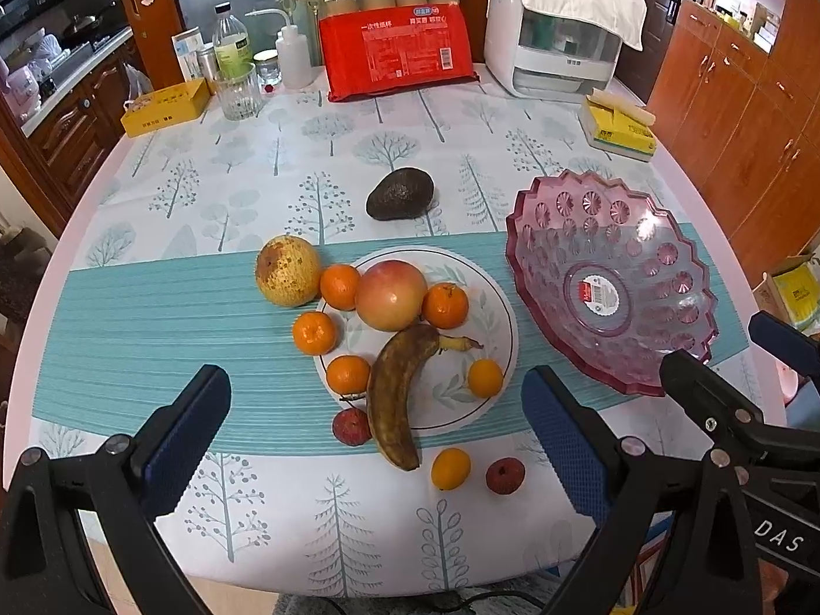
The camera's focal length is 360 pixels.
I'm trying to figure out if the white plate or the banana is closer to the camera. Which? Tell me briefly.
The banana, I think.
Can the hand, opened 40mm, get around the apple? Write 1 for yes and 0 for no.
0
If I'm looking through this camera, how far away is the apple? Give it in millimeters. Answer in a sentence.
The depth is 307mm.
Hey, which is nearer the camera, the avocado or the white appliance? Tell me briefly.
The avocado, it seems.
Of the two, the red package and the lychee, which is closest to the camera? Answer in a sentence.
Pretty sure it's the lychee.
